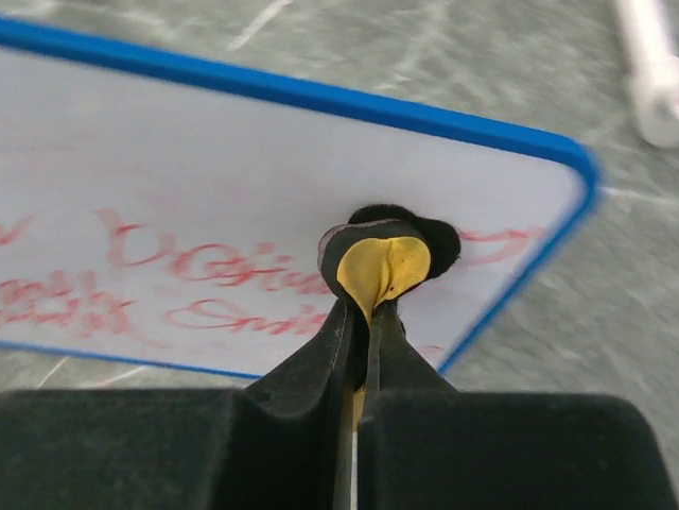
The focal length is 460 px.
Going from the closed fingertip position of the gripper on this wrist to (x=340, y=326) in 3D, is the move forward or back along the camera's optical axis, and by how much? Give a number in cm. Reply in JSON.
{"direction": "back", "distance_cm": 3.5}

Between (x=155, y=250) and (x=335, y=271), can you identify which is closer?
(x=335, y=271)

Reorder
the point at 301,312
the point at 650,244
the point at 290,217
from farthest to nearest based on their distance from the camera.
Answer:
the point at 650,244 → the point at 301,312 → the point at 290,217

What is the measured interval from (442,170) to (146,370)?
0.26 meters

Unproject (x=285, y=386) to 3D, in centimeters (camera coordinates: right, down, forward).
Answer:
(-0.9, 2.2, 8.0)

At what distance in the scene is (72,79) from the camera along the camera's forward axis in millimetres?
125

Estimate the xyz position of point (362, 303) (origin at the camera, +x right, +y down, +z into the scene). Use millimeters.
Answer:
(7, 14, 131)

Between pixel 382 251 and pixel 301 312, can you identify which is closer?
pixel 382 251

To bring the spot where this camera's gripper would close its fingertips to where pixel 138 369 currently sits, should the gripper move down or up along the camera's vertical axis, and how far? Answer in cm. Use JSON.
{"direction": "down", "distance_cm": 5.5}

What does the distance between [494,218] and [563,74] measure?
0.21 meters

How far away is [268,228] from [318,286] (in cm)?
3.6

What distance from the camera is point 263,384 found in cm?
8.2

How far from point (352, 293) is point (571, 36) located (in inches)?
10.71

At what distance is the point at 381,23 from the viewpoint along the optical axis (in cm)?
30.8

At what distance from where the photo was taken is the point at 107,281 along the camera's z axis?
197mm

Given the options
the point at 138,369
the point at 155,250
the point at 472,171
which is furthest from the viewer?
the point at 138,369

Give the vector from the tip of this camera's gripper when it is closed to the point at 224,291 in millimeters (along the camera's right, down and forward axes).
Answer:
(-56, -3, 46)

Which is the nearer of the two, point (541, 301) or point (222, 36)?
point (541, 301)

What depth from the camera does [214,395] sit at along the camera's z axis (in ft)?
0.11

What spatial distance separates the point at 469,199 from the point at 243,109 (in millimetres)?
68

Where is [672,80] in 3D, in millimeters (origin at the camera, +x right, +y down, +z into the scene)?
(193, -101, 246)

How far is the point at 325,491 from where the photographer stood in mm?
62

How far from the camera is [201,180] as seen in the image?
0.14m

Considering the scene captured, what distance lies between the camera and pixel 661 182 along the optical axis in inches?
10.99

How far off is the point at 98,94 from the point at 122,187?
33mm

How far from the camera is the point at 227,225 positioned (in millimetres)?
160

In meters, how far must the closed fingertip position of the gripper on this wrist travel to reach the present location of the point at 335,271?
0.03
